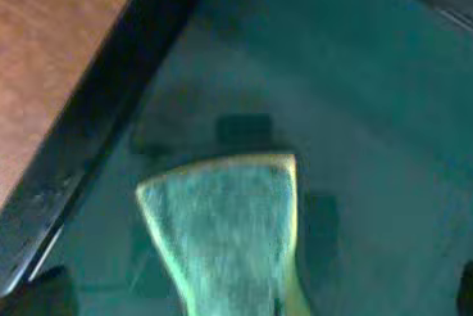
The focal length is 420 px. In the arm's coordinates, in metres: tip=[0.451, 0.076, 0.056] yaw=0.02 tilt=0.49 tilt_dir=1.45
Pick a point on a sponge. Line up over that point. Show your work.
Sponge: at (224, 243)
Going straight down, the gripper lands at: (258, 250)
Gap right in the picture ≈ -0.011 m
Gap up in the picture ≈ 0.002 m
Picture right, in the arm's axes = (cos(yaw), sin(yaw)) = (cos(0.02), sin(0.02)) = (1.000, 0.020)
Picture up, in the arm's axes = (-sin(yaw), cos(yaw)) = (-0.020, 1.000)
Move = gap right × picture right + gap up × picture up = -0.011 × (1.000, 0.020) + 0.002 × (-0.020, 1.000) = (-0.011, 0.002) m
New position = tip + move = (0.451, 0.076) + (-0.011, 0.002) = (0.440, 0.078) m
Distance to move = √((-0.011)² + 0.002²) = 0.011 m
Lined up before the move (within 0.02 m)? 0.011 < 0.02, so yes
